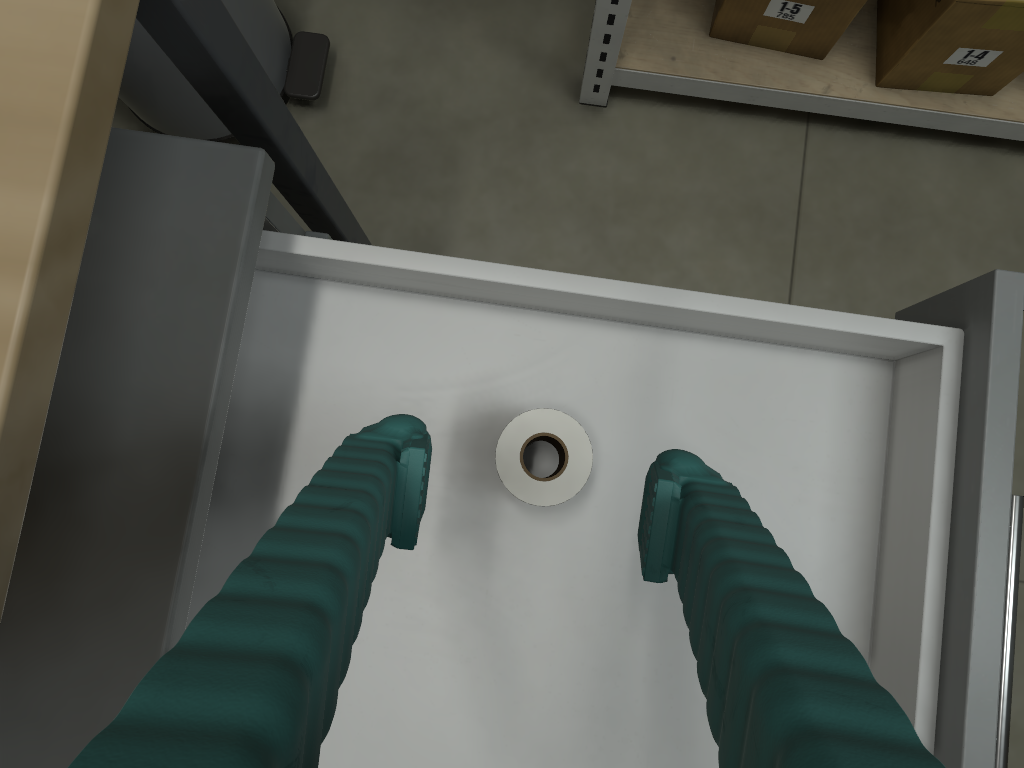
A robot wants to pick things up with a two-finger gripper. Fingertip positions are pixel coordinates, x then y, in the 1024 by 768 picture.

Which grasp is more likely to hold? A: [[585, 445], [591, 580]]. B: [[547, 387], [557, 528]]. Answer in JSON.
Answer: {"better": "B", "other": "finger_hits_object"}

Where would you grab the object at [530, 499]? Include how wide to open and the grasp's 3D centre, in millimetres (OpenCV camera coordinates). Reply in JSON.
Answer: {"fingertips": [[508, 405], [578, 510]], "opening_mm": 79, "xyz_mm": [20, 46, 470]}

